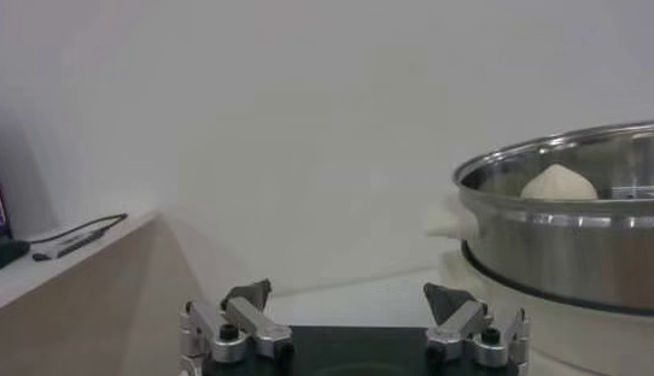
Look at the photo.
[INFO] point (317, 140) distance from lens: 26 inches
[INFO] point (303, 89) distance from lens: 26 inches
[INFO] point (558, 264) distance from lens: 10 inches
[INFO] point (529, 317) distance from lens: 11 inches
